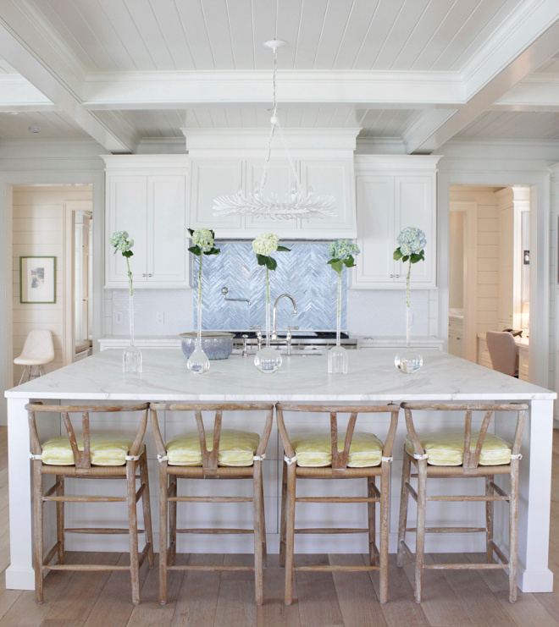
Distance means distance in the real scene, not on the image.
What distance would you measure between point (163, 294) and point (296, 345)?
138 centimetres

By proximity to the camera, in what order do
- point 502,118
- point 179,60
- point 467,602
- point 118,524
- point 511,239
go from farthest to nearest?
point 511,239 → point 502,118 → point 179,60 → point 118,524 → point 467,602

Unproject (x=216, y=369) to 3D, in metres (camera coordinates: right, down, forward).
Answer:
(-0.33, 0.30, 2.88)

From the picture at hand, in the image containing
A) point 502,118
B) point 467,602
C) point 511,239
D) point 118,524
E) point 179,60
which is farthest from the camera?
point 511,239

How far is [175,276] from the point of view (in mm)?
4859

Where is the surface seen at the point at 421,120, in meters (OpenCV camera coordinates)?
(1.14, -1.55, 4.35)

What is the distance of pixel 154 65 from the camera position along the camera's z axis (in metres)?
3.41

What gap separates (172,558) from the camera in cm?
249

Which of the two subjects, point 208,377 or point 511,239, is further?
point 511,239

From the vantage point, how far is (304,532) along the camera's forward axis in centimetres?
241

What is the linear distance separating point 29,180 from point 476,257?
17.3 ft

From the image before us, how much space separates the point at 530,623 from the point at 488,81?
278 cm

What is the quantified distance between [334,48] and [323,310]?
2.55m

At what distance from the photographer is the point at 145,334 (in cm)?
510

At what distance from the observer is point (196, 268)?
16.7ft

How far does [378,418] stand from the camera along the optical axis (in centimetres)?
264

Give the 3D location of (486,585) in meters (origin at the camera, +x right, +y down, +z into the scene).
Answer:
(0.92, 1.21, 2.41)

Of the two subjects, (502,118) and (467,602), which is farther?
(502,118)

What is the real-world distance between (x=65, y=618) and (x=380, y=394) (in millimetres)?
1543

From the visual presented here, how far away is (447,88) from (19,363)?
16.9 ft

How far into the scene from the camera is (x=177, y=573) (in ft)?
8.21

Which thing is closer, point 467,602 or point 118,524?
point 467,602

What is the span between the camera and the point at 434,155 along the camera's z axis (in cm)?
497
